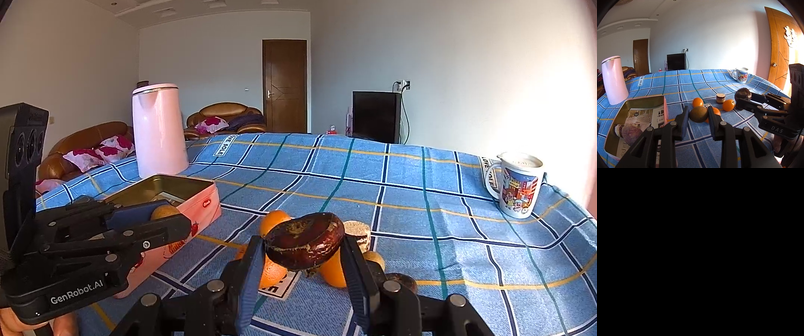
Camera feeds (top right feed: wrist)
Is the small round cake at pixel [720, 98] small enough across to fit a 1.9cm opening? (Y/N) N
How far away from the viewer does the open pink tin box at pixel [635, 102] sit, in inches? Roughly 7.8in.
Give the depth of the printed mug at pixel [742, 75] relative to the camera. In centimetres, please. The camera is 45.5cm from the printed mug at pixel [742, 75].
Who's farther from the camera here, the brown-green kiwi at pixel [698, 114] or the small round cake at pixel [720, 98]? It would be the small round cake.
